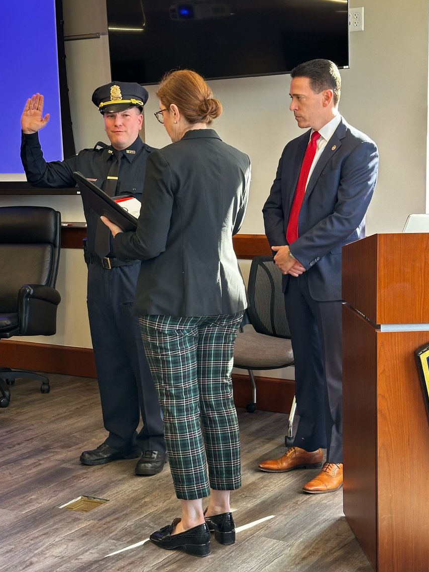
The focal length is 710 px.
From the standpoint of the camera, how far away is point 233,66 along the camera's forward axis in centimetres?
395

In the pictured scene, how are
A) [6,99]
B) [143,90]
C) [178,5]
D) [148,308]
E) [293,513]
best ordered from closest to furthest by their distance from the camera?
[148,308] < [293,513] < [143,90] < [178,5] < [6,99]

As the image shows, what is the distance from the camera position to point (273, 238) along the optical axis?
125 inches

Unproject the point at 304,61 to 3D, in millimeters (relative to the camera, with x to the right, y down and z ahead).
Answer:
(471, -1181, 3745)

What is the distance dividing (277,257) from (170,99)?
95cm

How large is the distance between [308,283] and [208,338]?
74cm

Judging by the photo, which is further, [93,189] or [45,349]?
[45,349]

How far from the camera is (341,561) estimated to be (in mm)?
2320

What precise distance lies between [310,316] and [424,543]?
1.19 meters

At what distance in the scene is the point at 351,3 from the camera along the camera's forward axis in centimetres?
374

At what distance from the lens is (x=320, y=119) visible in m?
2.99

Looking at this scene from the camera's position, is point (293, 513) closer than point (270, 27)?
Yes

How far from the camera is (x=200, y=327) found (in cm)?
242

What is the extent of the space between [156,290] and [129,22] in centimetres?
249

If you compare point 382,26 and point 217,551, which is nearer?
point 217,551

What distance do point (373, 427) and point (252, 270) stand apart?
1.92 meters

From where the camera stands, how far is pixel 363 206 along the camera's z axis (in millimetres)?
2932

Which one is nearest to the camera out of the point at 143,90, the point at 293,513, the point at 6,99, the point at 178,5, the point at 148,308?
the point at 148,308

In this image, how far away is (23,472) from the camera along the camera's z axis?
324cm

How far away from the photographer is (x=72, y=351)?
5.10 meters

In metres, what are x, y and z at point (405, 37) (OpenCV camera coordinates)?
(0.97, -1.26, 3.62)

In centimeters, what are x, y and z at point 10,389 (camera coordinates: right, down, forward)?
(-136, 70, 478)

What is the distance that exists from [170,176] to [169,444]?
880mm
